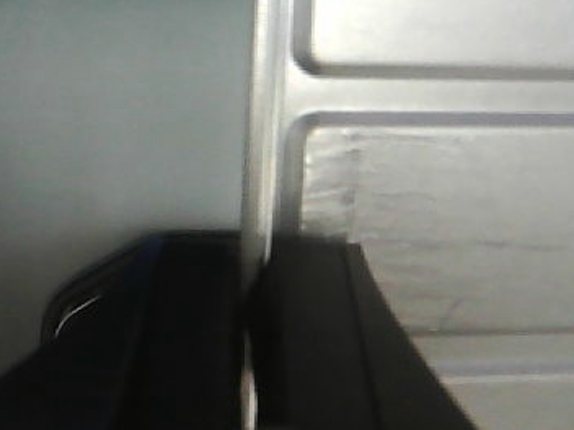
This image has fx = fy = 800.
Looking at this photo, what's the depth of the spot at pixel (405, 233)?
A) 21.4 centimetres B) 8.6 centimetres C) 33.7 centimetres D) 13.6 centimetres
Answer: D) 13.6 centimetres
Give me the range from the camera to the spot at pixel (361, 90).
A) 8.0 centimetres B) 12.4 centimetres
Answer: B) 12.4 centimetres
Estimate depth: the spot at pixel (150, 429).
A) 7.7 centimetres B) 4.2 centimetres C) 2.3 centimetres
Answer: A) 7.7 centimetres
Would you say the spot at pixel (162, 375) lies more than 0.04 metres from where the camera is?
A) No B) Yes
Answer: B) Yes
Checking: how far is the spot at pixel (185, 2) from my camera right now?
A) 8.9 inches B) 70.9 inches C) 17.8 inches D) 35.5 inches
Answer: D) 35.5 inches
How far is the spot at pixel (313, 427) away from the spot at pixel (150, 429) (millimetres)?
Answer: 15 millimetres
